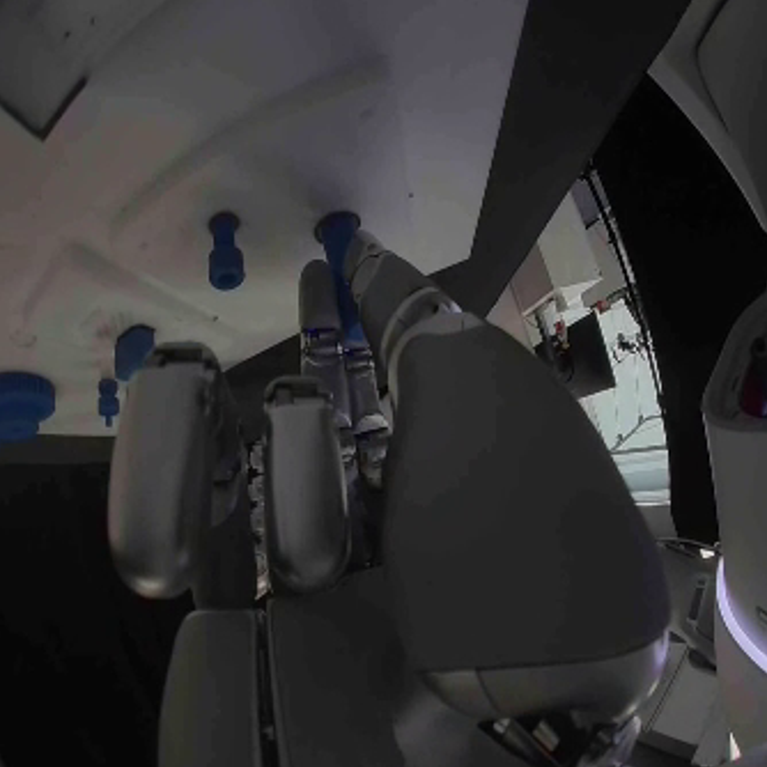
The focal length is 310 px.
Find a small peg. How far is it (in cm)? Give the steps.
Pixel: (228, 246)
Edge pixels: (224, 212), (227, 290)
Apparent size = √((227 − 224)² + (290 − 212)²) = 78 px
Physical size ≈ 2.5 cm
Distance = focal length × physical size / apparent size = 310 × 2.5 / 78 = 9.9 cm
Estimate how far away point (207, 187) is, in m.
0.082
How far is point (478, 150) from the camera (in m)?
0.134
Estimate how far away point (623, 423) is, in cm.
351.5
